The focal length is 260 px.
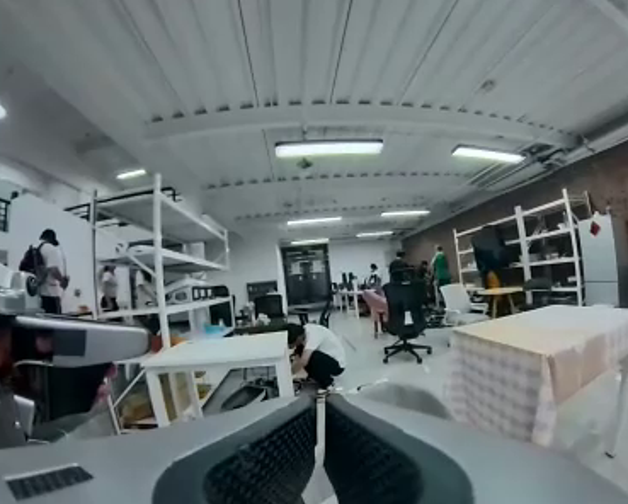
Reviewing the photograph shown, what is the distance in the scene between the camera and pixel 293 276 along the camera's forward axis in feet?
17.682

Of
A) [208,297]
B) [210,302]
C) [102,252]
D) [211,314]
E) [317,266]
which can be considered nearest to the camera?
[102,252]

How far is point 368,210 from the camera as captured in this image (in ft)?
18.685

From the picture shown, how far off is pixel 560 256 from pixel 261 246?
5.532 meters

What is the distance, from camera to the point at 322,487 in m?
0.507

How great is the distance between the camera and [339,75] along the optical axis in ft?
6.960

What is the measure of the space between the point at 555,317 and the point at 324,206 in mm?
4816

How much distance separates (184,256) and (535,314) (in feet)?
8.588

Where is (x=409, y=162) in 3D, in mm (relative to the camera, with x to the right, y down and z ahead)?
(1556, -1488, 4005)

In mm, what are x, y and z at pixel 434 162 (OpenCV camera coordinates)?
(2023, -1533, 4017)

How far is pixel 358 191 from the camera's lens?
511.5cm

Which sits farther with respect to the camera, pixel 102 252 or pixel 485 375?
pixel 102 252

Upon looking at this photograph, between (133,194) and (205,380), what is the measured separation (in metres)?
1.747

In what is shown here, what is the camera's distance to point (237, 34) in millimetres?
1588

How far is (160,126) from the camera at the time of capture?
237.2cm

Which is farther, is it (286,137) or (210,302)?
(286,137)

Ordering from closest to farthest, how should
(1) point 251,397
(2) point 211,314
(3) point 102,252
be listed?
(3) point 102,252 < (1) point 251,397 < (2) point 211,314

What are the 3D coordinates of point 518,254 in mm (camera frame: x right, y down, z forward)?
(3571, -3, 3799)

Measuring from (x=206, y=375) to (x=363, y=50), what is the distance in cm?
322.9

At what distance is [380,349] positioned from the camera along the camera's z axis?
3.566 m

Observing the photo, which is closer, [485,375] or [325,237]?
[485,375]

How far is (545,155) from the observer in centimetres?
307.4

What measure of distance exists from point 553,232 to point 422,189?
2.622 m
